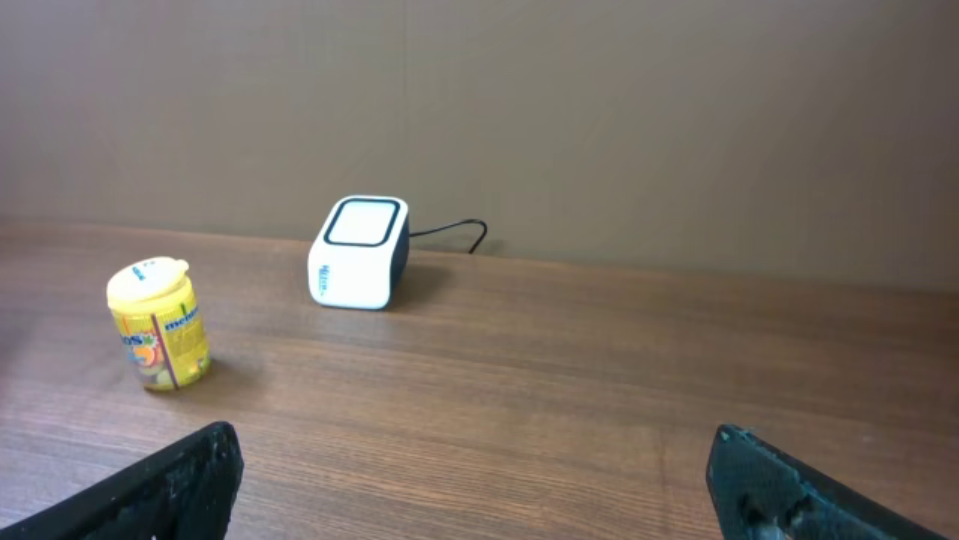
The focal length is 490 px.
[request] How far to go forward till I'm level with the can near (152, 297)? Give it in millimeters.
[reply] 247 millimeters more.
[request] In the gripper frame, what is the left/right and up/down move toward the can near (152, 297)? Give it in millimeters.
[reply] Move the gripper 244 millimeters left and 99 millimeters down.
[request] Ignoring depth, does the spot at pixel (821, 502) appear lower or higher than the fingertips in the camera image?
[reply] The spot at pixel (821, 502) is lower in the camera image.
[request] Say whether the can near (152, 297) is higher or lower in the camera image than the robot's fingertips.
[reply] The can near (152, 297) is higher in the camera image.
